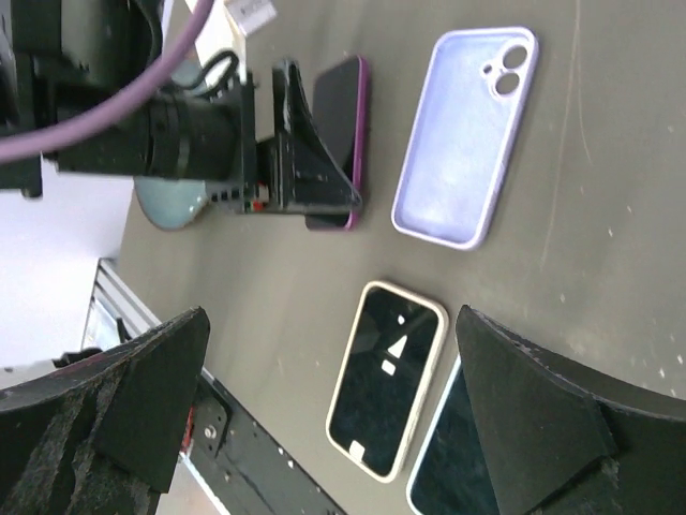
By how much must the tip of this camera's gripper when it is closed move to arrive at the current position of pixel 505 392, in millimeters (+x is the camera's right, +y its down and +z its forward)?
(45, 13, -43)

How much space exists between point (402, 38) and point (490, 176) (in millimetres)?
145

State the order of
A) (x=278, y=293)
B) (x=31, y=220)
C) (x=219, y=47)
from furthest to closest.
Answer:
1. (x=31, y=220)
2. (x=278, y=293)
3. (x=219, y=47)

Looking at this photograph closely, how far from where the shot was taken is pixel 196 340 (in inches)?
5.39

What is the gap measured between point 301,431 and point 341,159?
259mm

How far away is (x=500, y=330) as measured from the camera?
0.12m

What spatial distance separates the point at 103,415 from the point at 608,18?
1.061ft

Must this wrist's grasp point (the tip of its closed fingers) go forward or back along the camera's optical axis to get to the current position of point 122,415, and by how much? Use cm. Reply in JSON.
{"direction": "back", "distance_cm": 5.8}

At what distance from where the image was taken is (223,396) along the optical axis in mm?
481

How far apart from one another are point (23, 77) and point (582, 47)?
31.5 cm

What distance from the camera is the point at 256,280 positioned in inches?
17.79

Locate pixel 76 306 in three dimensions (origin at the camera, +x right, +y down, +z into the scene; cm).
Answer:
(-45.6, 7.7, 71.3)

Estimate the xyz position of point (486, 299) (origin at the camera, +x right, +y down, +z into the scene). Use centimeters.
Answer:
(10.1, 2.7, 29.6)

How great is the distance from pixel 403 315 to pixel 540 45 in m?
0.21

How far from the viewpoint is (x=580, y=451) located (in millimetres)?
73

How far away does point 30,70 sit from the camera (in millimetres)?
202

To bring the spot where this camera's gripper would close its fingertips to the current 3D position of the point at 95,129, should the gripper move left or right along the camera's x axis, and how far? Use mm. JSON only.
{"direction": "left", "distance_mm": 124}

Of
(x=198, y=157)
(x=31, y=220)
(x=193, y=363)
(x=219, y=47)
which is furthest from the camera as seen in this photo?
(x=31, y=220)

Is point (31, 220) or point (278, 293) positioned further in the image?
point (31, 220)

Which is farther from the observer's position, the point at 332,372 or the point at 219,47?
the point at 332,372

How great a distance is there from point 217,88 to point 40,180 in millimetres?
128

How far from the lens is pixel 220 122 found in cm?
28.0

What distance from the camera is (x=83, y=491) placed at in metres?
0.08

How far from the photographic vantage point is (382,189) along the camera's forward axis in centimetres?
35.4

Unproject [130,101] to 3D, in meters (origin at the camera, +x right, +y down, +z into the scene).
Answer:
(-0.111, -0.083, 0.217)

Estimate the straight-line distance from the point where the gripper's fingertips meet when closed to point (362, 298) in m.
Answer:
0.20
